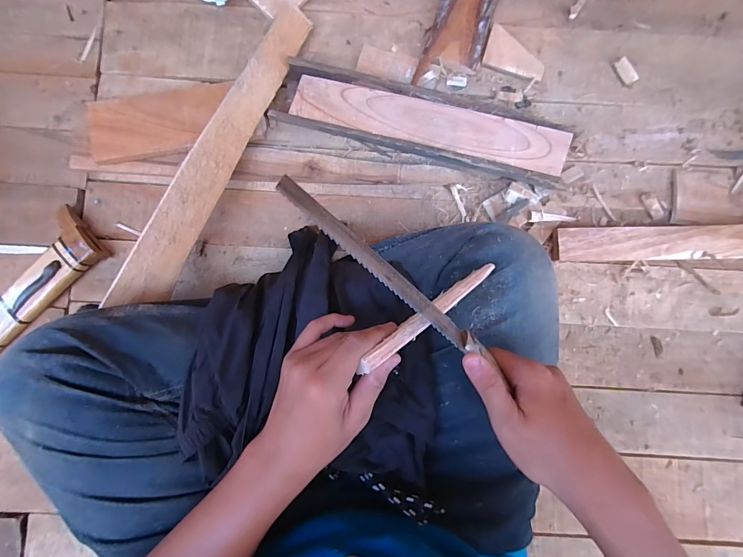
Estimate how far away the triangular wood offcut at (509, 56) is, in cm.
57.2
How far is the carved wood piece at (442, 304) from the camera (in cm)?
30.6
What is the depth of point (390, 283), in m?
0.268
